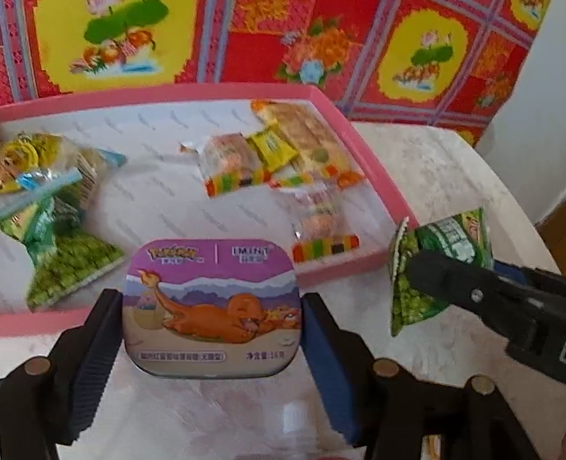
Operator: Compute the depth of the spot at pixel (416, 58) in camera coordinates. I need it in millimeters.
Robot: Looks like 311 millimeters.
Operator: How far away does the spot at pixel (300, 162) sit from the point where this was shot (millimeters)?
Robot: The depth is 252 millimeters.
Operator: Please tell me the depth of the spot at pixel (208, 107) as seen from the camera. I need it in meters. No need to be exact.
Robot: Looks like 0.28 meters.
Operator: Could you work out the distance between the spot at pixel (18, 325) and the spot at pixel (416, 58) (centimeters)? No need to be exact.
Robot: Somewhere around 39 centimeters.
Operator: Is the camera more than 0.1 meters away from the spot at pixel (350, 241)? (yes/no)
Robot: yes
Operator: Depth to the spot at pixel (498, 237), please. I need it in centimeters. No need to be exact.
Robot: 29 centimeters.
